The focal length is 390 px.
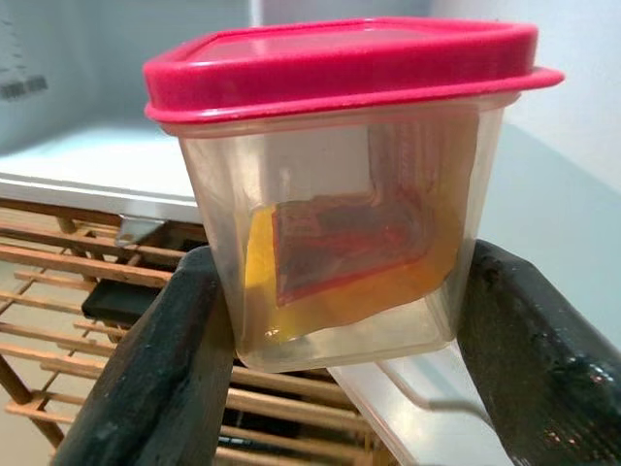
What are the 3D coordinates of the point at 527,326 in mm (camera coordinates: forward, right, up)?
(64, 35, -16)

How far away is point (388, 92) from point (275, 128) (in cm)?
1.8

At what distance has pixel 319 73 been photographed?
0.183ft

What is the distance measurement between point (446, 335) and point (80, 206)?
37.6 cm

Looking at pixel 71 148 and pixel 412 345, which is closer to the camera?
pixel 412 345

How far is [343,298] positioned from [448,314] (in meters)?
0.024

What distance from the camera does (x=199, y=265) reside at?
0.260 feet

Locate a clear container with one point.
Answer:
[340, 233]

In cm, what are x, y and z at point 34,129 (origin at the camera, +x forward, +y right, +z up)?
(44.3, -31.3, 11.1)

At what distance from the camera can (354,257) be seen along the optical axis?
0.269ft

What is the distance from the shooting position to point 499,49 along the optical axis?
0.058 metres

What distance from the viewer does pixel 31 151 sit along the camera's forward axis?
0.420 m

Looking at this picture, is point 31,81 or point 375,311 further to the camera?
point 31,81

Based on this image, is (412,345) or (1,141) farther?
(1,141)

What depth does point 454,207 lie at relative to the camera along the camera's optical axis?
0.242 ft

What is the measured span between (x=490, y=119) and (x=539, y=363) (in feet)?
0.131

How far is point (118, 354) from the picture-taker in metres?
0.061

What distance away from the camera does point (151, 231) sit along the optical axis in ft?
1.181
